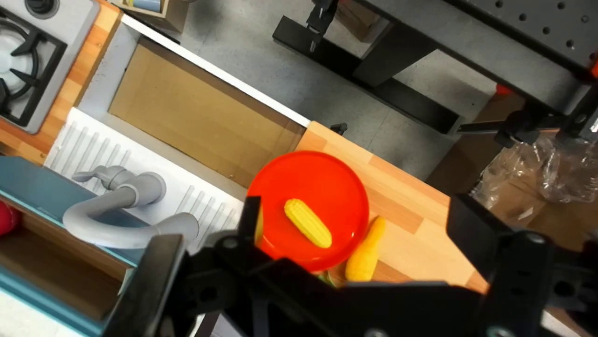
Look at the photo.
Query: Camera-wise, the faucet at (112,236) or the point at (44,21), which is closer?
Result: The faucet at (112,236)
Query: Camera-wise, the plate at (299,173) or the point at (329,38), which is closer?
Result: The plate at (299,173)
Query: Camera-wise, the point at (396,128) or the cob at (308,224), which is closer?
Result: The cob at (308,224)
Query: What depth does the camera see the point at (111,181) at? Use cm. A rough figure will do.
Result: 52 cm
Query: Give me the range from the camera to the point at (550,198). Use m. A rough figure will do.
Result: 1.06 m
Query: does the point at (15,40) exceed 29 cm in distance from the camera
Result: Yes
